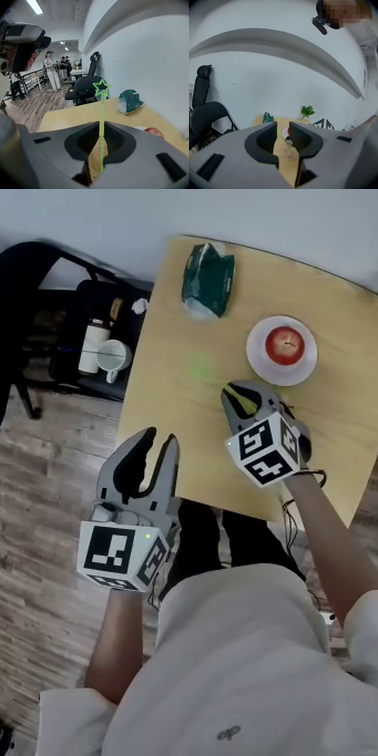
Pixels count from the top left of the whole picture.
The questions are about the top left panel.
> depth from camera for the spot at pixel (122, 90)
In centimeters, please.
51.2 cm
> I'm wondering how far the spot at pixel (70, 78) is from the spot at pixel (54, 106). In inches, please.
127.9 in
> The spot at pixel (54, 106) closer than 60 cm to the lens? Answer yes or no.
No
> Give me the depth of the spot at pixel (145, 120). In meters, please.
0.191 m
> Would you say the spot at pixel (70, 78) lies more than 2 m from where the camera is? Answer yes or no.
Yes
